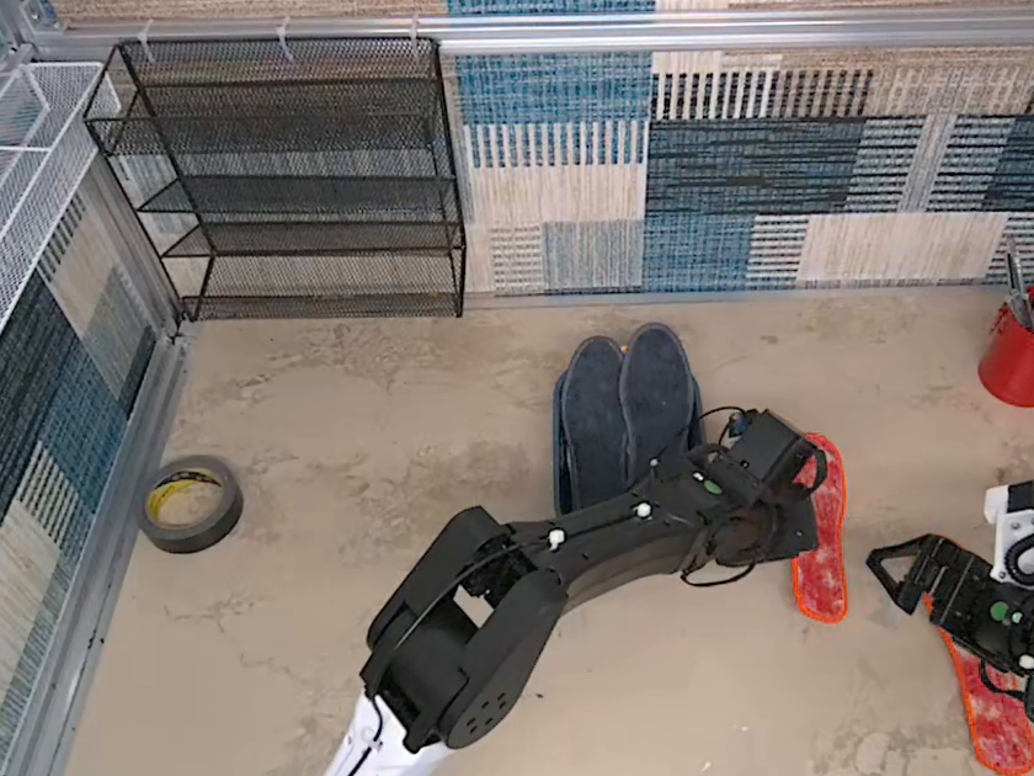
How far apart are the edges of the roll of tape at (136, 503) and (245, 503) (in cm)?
11.9
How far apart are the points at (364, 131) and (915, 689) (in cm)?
84.0
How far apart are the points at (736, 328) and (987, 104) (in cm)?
38.8
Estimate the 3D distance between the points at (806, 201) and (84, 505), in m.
0.933
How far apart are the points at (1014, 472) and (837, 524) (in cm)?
22.8
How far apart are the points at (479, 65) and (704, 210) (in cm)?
33.4
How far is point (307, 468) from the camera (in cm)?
107.7
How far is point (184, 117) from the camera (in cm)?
104.0
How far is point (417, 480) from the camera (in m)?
1.061
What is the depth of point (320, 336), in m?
1.198
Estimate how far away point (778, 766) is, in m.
0.852
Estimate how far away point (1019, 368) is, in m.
1.104
